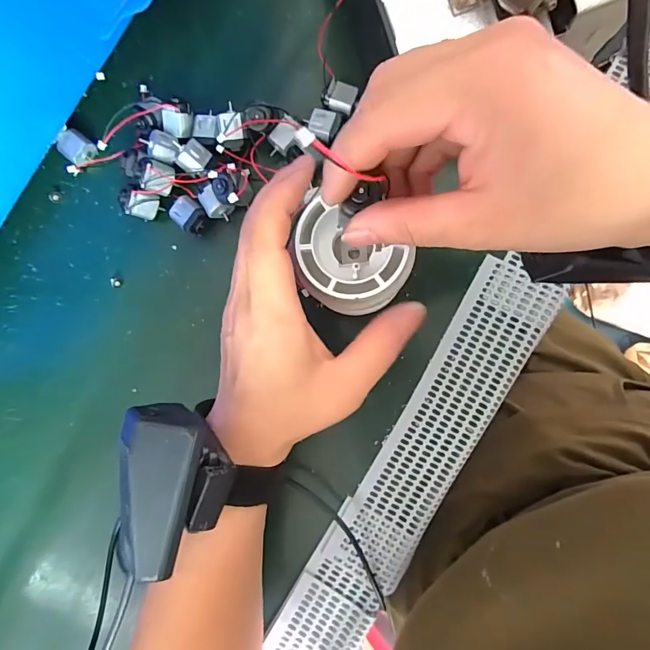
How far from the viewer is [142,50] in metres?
0.294

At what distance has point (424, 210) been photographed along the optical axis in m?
0.149

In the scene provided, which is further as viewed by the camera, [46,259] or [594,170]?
[46,259]

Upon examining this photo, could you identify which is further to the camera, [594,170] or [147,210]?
[147,210]

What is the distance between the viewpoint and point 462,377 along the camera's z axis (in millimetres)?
273

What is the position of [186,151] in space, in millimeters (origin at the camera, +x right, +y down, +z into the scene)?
(-87, -109, 264)

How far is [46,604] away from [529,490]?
1.214 feet

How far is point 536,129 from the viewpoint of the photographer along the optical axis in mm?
115

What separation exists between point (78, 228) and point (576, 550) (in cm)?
35.2

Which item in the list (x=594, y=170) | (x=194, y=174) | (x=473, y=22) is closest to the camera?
(x=594, y=170)

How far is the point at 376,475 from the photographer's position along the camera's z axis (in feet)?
0.913

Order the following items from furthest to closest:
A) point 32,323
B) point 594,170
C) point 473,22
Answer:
point 32,323, point 473,22, point 594,170

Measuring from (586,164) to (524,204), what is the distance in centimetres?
1.8

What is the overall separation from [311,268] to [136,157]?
0.159 metres

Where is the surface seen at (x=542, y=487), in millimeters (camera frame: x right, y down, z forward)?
(152, 114, 293)

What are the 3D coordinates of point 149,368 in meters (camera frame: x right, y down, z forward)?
(-0.125, 0.031, 0.299)

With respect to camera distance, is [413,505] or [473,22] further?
[413,505]

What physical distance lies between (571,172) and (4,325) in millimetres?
355

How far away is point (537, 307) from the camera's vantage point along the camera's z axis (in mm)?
266

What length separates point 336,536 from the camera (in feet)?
0.915

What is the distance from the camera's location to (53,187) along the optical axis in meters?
0.298

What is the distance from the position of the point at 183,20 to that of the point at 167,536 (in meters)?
0.332

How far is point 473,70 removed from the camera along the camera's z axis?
11.3cm
